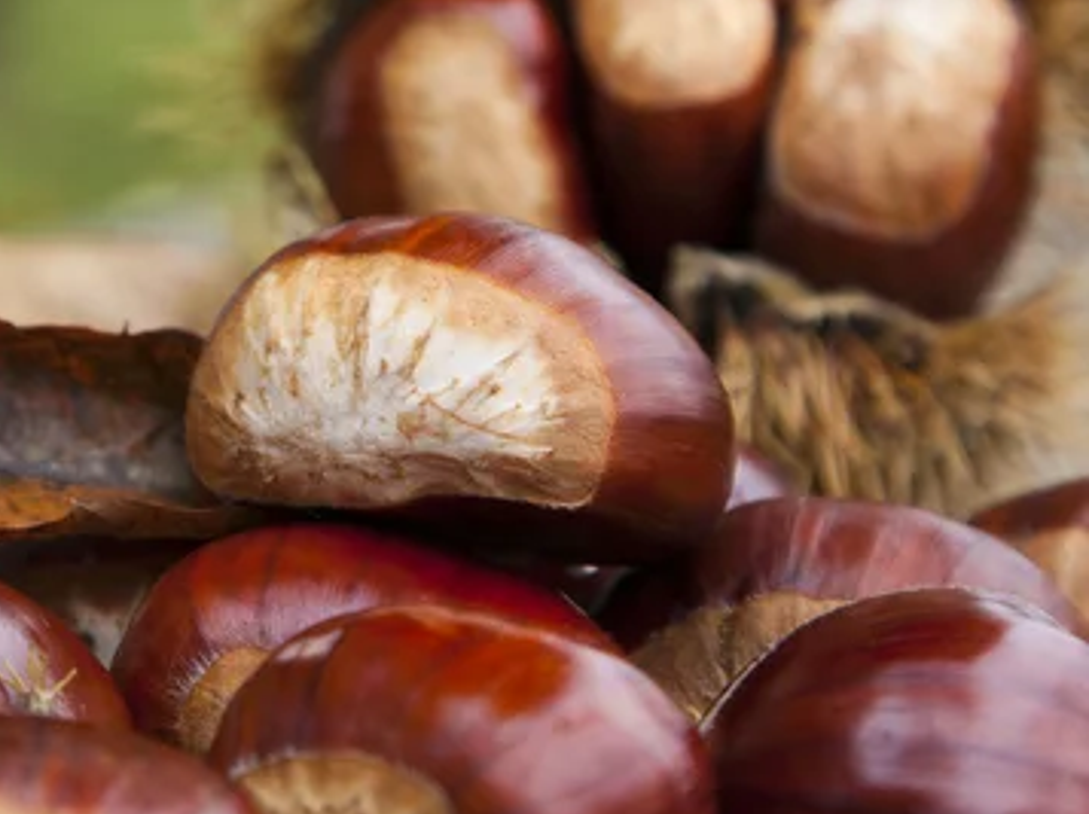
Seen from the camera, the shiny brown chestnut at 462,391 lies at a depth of 0.18 meters.
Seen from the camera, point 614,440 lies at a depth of 0.18 meters.
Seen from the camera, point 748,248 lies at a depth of 0.26 meters.
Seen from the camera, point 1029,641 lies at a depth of 0.17 meters.
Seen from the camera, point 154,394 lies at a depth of 0.21 meters.
